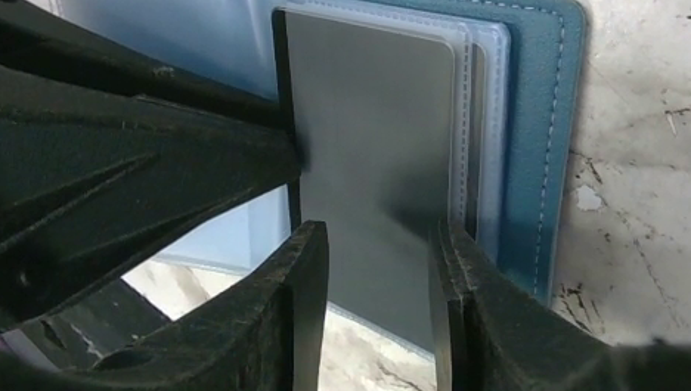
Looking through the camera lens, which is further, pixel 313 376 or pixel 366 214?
pixel 366 214

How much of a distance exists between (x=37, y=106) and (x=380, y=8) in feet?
0.25

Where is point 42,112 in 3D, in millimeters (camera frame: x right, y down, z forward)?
(-63, -18, 139)

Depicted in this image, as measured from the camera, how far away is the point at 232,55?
0.18m

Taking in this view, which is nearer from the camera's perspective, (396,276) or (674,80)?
(674,80)

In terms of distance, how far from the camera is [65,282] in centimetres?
16.9

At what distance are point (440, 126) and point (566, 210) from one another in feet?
0.11

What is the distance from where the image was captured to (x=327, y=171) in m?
0.17

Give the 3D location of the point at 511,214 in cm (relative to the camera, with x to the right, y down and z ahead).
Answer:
(3.8, 0.4, 14.5)

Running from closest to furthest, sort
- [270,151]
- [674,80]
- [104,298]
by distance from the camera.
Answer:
1. [674,80]
2. [270,151]
3. [104,298]

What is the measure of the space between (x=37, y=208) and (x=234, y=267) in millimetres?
73

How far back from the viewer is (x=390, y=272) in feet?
0.57

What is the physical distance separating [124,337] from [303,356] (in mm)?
257

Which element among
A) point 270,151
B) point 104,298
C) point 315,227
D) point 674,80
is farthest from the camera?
point 104,298

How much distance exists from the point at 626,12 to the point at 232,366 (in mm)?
93

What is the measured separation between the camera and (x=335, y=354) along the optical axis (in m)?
0.22

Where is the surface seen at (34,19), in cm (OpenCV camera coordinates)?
(-7.5, -4.3, 16.0)

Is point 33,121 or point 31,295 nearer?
point 33,121

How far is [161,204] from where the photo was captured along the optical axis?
0.537 feet

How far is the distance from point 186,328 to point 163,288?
0.21m

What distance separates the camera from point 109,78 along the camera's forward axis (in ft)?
0.53

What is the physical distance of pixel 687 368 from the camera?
3.2cm

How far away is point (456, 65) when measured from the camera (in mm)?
133
